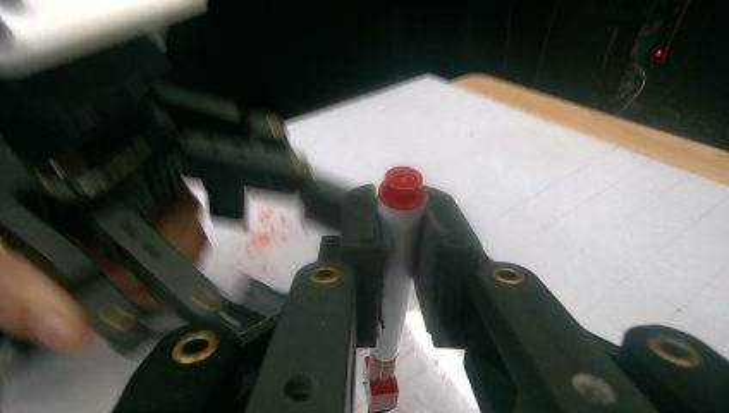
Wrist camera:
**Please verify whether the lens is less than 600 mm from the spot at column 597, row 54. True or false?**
false

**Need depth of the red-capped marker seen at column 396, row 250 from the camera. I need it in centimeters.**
9.1 cm

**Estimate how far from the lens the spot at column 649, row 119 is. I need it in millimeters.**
1597 mm

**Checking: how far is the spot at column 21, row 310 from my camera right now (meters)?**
0.111 m

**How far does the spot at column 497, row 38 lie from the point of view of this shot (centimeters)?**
126.5 cm

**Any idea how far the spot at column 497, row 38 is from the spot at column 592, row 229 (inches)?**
46.9 in

